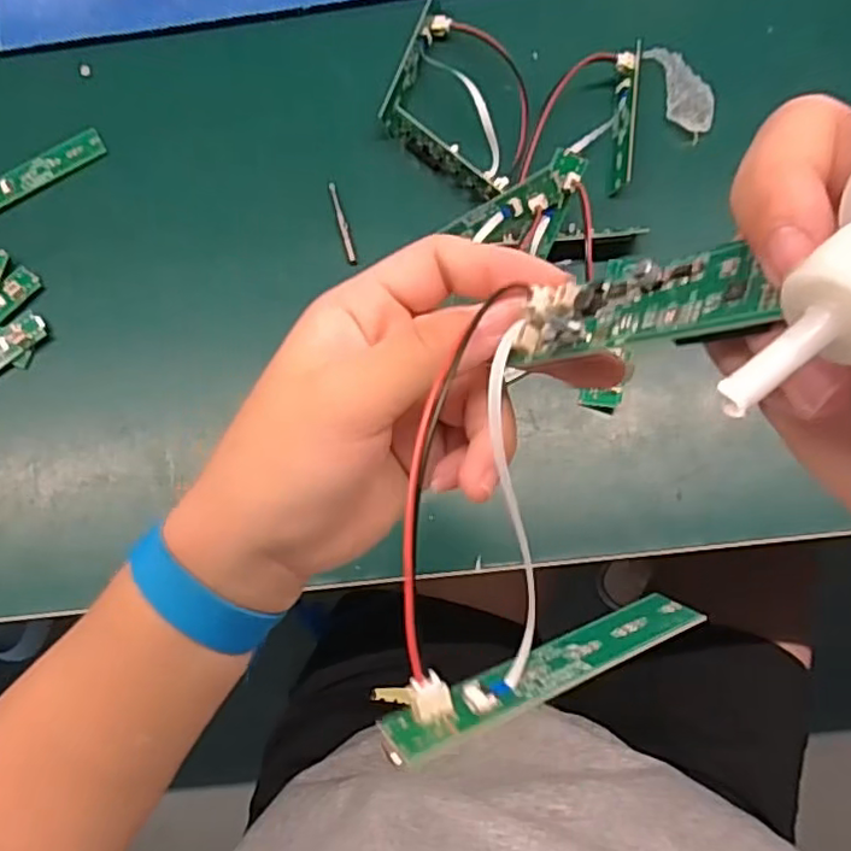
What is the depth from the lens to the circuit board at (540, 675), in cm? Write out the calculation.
Opposite edges: (384, 746), (689, 609)
Physical size across the line of sight ≈ 7.9 cm
Size in pixels = √((689 − 384)² + (746 − 609)²) = 334 px
Focal length ≈ 720 px
Distance from the camera = focal length × physical size ÷ size in pixels = 720 × 7.9 ÷ 334 = 17.0 cm
